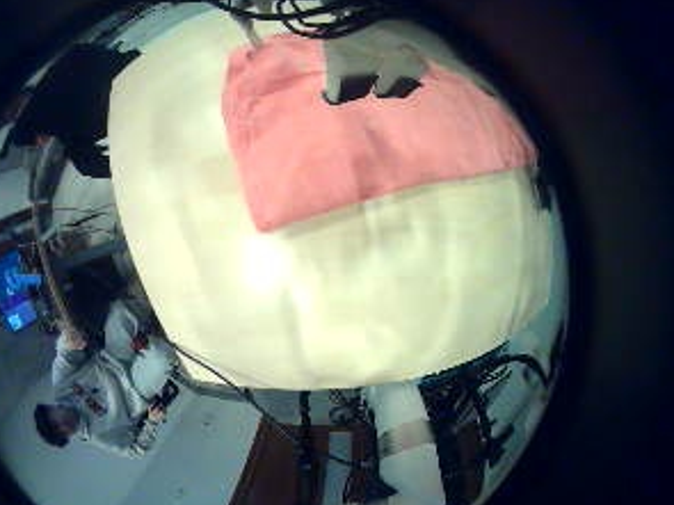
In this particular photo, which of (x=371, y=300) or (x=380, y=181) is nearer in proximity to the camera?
(x=380, y=181)

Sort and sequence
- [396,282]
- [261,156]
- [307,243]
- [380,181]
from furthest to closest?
1. [396,282]
2. [307,243]
3. [380,181]
4. [261,156]

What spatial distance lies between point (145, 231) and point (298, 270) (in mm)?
239

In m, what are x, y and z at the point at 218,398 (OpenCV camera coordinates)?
(-1.040, 1.461, 0.995)

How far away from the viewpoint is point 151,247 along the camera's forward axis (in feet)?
0.497

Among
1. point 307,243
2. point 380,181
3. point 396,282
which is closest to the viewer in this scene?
point 380,181

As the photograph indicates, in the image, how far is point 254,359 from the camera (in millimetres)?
212

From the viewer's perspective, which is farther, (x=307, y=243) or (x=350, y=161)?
(x=307, y=243)

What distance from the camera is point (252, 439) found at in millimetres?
723

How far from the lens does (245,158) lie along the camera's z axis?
140 millimetres

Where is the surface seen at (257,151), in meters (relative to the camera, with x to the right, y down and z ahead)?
(-0.064, -0.098, 0.140)

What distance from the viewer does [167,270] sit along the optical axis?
0.534ft

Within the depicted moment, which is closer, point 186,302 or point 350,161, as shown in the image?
point 350,161

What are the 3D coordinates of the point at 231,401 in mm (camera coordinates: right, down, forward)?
(-876, 1440, 1020)

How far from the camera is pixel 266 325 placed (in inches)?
7.93

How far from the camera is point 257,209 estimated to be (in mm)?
149

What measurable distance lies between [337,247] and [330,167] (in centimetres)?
8.1

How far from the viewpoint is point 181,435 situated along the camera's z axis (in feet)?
1.542

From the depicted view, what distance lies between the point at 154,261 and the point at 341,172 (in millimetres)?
280

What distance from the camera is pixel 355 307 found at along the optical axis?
21.1cm

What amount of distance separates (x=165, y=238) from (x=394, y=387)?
44.7 centimetres

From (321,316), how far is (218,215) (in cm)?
17.7

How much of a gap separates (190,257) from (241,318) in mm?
113
